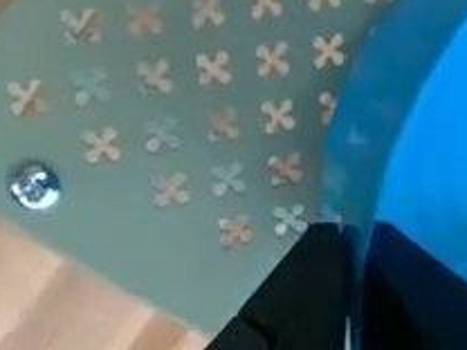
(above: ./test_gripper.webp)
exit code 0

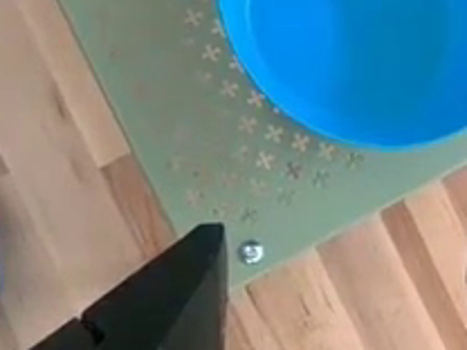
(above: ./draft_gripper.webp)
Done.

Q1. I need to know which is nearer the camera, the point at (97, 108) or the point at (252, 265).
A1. the point at (252, 265)

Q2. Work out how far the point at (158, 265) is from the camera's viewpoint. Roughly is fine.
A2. 90 mm

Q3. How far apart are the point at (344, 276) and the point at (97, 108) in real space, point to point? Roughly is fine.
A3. 174 mm

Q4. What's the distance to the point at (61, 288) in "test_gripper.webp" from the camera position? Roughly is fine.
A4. 299 mm

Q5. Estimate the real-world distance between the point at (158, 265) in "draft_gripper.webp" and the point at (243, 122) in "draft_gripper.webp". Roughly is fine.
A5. 202 mm

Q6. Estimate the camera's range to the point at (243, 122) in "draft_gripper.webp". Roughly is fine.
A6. 290 mm

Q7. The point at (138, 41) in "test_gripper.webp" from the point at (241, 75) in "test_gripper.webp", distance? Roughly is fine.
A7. 20 mm

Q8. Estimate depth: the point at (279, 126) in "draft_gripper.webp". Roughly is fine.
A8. 291 mm

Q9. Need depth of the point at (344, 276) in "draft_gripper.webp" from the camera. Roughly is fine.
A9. 431 mm

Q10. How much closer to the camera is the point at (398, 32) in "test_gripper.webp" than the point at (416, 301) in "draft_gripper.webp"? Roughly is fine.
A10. 310 mm

